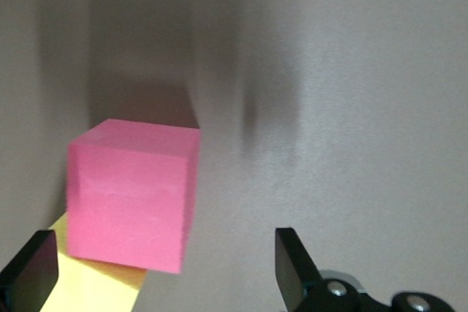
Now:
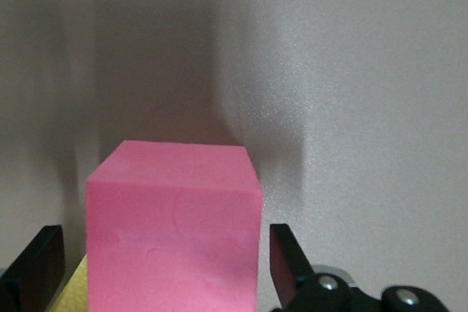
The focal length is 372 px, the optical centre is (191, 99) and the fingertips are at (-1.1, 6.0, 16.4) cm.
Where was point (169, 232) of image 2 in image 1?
[123, 183]
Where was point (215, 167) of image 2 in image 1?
[168, 141]
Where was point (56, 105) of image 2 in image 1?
[60, 89]
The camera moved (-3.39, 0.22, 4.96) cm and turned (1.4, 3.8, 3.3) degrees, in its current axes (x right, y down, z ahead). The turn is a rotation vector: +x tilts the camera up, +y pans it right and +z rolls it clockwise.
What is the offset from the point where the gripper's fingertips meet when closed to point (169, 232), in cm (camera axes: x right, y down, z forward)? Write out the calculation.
Same point in image 1: (123, 183)
Lens distortion: small
Without the rotation = (123, 183) rotated by (-1.4, -3.8, -3.3) degrees = (102, 198)
Shift in x = 102 - 169 = -67 px
Pixels from centre = 102 - 191 = -89 px
Depth = (focal length * move right - pixels from centre * move ahead) / shift = (372 * (-3.39) - (-89) * 4.96) / (-67) = (-1261.08 - (-441.44)) / (-67) = -819.64 / (-67) = 12.2 cm
Right of the camera = (x - centre x) * depth / focal length = (169 - 191) * 12.2 / 372 = -0.7 cm
Down from the camera = (y - centre y) * depth / focal length = (232 - 99) * 12.2 / 372 = 4.4 cm
From the fingertips = (right, down, depth) - fingertips = (-0.7, 4.4, 12.2) - (-1.1, 6.0, 16.4) = (0.4, -1.6, -4.2) cm
Would the fingertips close on that exact spot? no
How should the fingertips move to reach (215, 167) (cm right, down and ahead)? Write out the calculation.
Same point in image 1: (168, 141)
Lens distortion: small
Without the rotation = (168, 141) rotated by (-1.4, -3.8, -3.3) degrees = (146, 153)
Shift in x = 146 - 215 = -69 px
Pixels from centre = 146 - 191 = -45 px
Depth = (focal length * move right - pixels from centre * move ahead) / shift = (372 * (-3.39) - (-45) * 4.96) / (-69) = (-1261.08 - (-223.2)) / (-69) = -1037.88 / (-69) = 15.0 cm
Right of the camera = (x - centre x) * depth / focal length = (215 - 191) * 15.0 / 372 = 1.0 cm
Down from the camera = (y - centre y) * depth / focal length = (167 - 99) * 15.0 / 372 = 2.7 cm
From the fingertips = (right, down, depth) - fingertips = (1.0, 2.7, 15.0) - (-1.1, 6.0, 16.4) = (2.1, -3.3, -1.4) cm
Would the fingertips close on that exact spot? no
